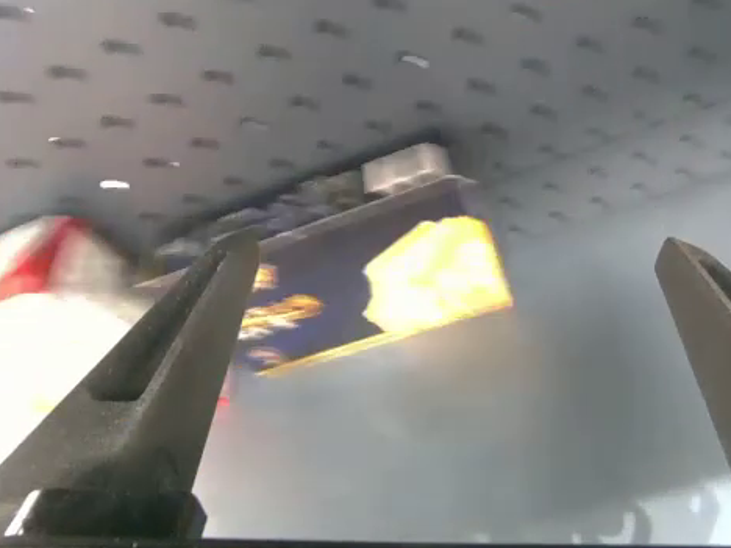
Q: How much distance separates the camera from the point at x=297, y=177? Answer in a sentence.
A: The distance from the camera to the point at x=297, y=177 is 264 millimetres.
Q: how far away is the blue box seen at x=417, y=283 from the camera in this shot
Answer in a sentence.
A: Measured from the camera, the blue box seen at x=417, y=283 is 275 millimetres away.
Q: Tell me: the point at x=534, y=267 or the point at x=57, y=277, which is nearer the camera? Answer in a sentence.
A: Of the two, the point at x=534, y=267 and the point at x=57, y=277, the one nearest the camera is the point at x=57, y=277.
